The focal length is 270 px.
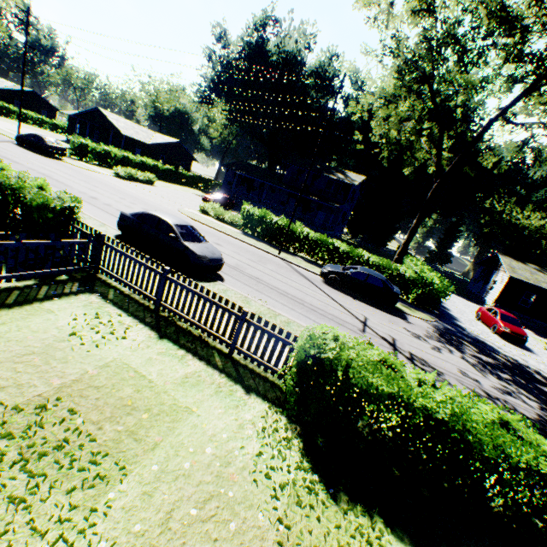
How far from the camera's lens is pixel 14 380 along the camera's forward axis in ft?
14.2

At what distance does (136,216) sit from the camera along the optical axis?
37.8 ft

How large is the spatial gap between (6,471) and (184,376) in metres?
2.76

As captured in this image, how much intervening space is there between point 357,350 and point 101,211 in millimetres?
15398

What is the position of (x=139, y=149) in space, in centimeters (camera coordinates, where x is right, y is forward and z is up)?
(-2164, 4425, 2012)

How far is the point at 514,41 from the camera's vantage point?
15.7 m

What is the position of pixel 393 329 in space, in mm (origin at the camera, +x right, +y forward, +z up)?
(5811, 13234, -2709)

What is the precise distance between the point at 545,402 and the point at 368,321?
24.5 ft

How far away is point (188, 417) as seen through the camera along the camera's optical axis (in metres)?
4.79

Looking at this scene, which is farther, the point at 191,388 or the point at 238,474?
the point at 191,388

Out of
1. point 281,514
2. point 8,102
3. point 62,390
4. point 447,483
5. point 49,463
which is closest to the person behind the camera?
point 49,463

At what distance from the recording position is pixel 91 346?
18.2ft

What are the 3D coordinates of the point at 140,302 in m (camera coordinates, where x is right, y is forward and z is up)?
(-3.74, 7.70, -0.83)

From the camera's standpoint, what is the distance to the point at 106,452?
375 centimetres

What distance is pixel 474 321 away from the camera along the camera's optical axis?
73.3 feet

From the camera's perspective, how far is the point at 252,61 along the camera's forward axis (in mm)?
49562

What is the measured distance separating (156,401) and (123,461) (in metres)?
1.13

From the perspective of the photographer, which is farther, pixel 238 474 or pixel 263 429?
pixel 263 429

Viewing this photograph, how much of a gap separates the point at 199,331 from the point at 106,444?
3.50 metres

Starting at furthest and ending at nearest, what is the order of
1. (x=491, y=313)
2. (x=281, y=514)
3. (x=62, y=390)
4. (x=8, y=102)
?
(x=8, y=102), (x=491, y=313), (x=62, y=390), (x=281, y=514)

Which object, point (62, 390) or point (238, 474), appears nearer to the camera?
point (238, 474)

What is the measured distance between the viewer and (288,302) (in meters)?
11.8

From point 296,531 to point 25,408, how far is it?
4218 millimetres
